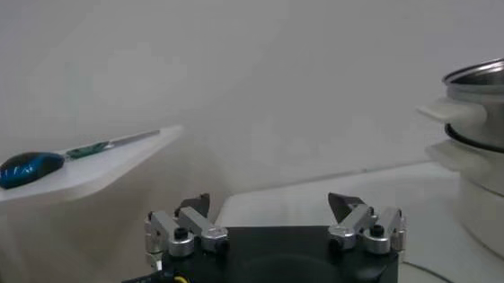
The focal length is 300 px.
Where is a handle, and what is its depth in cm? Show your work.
Position in the image: (447, 110)
Opposite edges: (422, 106), (486, 118)
Size in the image = √((486 − 422)² + (118 − 106)²) = 65 px
Actual size ≈ 7.3 cm
Depth = focal length × actual size / size in the image = 300 × 7.3 / 65 = 33.7 cm
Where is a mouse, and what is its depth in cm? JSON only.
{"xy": [27, 167], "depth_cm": 38.8}
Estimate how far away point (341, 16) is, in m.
0.618
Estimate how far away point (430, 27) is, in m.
0.614
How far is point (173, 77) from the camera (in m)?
0.665
